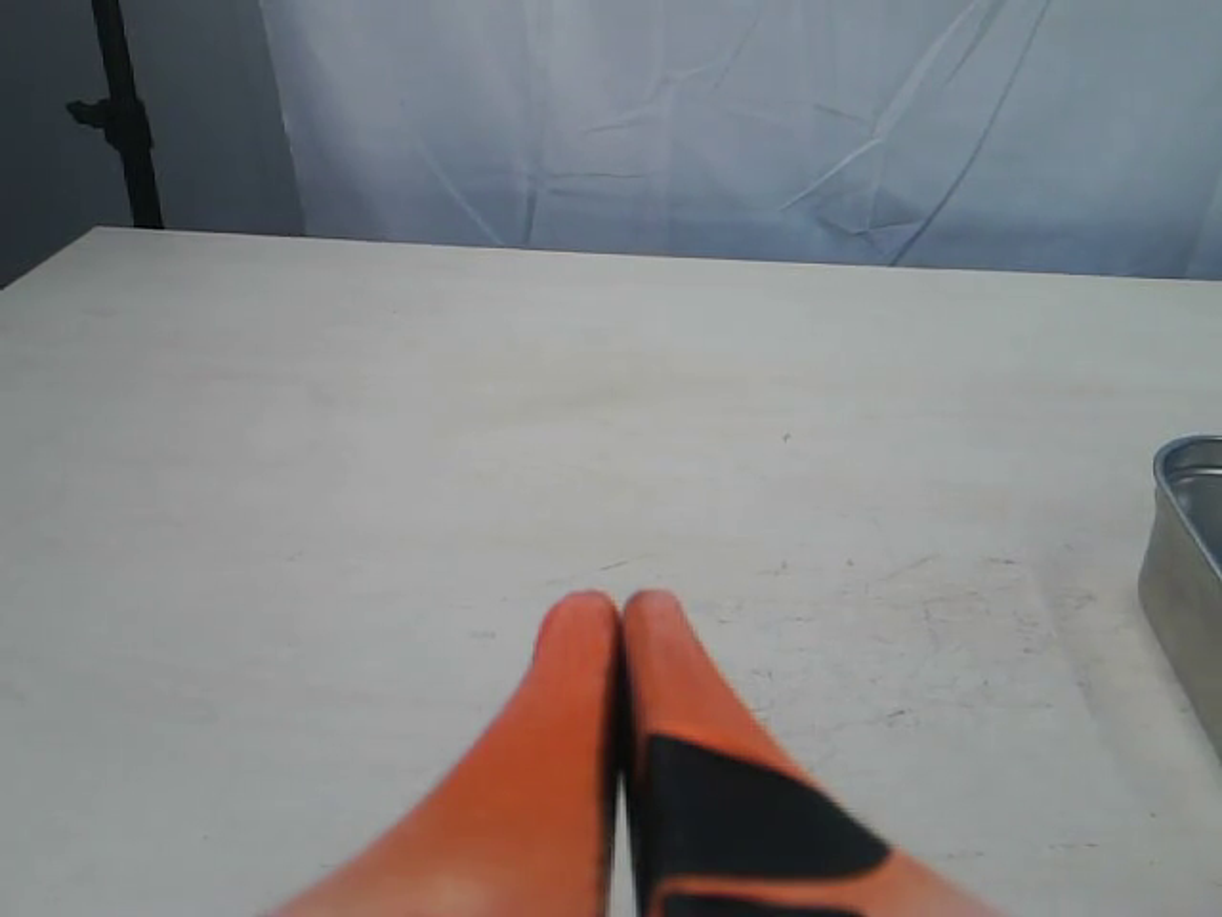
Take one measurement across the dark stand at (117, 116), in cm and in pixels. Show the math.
Real size ≈ 4.7 cm
Edges: (83, 125), (144, 110)
Apparent size = √((144 − 83)² + (125 − 110)²) = 63 px
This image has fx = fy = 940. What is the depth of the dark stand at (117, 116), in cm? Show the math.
Distance = focal length × real size ÷ apparent size = 940 × 4.7 ÷ 63 = 70.1 cm
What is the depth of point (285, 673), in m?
0.34
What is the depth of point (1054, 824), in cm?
30.1
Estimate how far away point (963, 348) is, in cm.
57.4
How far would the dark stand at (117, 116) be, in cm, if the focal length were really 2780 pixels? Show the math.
Distance = focal length × real size ÷ apparent size = 2780 × 4.7 ÷ 63 = 207.4 cm
